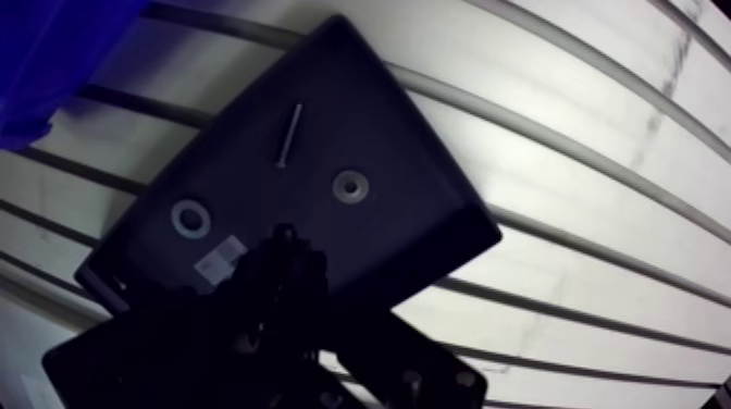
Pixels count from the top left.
What is the depth value of pixel [639, 120]?
a. 96 millimetres b. 191 millimetres
b
How far into the scene is pixel [101, 175], counting from the camera?
a. 457 millimetres b. 212 millimetres c. 99 millimetres d. 46 millimetres
b
What's the z-distance of pixel [488, 302] from the camera?
a. 123 millimetres b. 499 millimetres c. 248 millimetres
c
Tell me: pixel [631, 64] or pixel [73, 190], which is nearer the camera?
a. pixel [631, 64] b. pixel [73, 190]
a
Quick one: depth of pixel [461, 341]?
a. 574 millimetres b. 263 millimetres c. 1256 millimetres
b
